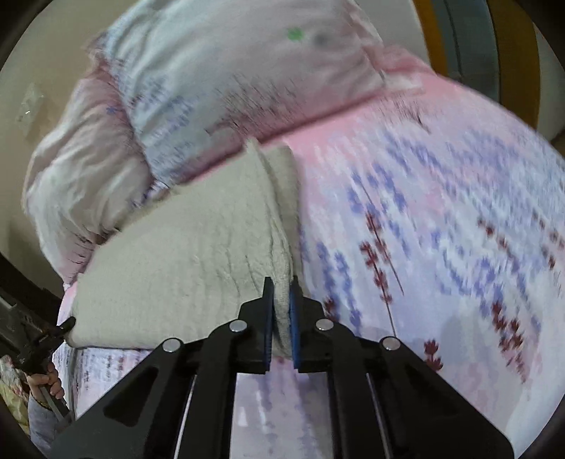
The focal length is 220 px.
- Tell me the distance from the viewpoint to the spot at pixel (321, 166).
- 0.205 meters
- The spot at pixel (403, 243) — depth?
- 0.124 meters
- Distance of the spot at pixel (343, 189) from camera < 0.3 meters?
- yes
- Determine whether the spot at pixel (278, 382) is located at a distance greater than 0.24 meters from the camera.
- no
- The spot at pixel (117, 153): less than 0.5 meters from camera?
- yes
